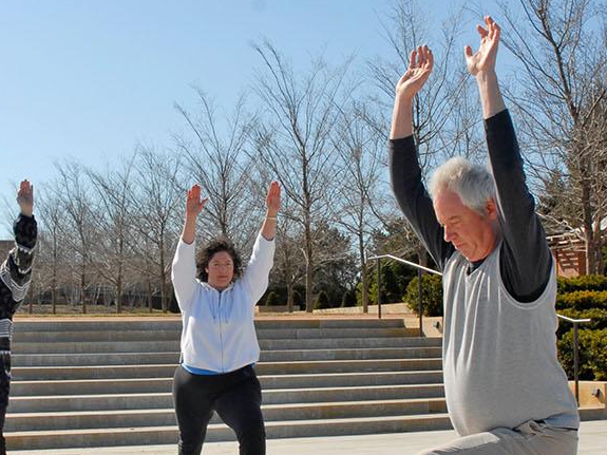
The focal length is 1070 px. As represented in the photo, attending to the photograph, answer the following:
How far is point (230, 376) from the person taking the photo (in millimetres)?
6802

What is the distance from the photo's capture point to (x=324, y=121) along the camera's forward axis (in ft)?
88.2

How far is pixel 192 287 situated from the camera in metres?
6.84

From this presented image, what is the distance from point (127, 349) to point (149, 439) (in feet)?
11.0

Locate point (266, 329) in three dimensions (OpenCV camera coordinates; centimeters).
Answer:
(-55, 151, 1582)

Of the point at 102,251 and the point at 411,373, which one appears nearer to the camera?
the point at 411,373

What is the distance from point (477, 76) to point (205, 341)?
357cm

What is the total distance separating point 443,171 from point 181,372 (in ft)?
12.5

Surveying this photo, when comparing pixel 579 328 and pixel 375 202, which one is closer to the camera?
pixel 579 328

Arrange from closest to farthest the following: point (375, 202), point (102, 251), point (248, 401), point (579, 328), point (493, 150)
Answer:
point (493, 150)
point (248, 401)
point (579, 328)
point (375, 202)
point (102, 251)

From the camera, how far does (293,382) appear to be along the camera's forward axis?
13817 mm

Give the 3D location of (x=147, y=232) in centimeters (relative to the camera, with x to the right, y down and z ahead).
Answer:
(-462, 15, 3149)

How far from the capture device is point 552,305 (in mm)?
3547

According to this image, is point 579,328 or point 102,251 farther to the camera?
point 102,251

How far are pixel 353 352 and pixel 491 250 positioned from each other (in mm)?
12017

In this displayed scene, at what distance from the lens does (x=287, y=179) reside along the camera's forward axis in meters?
27.1

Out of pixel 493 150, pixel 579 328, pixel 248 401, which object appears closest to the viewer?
pixel 493 150

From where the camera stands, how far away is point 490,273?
3536mm

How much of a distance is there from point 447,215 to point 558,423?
2.55 ft

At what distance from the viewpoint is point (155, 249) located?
106 ft

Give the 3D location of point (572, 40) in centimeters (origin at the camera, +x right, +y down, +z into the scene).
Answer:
(545, -378, 2263)

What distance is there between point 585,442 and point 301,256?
19530 mm

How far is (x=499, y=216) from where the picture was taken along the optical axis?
11.7ft
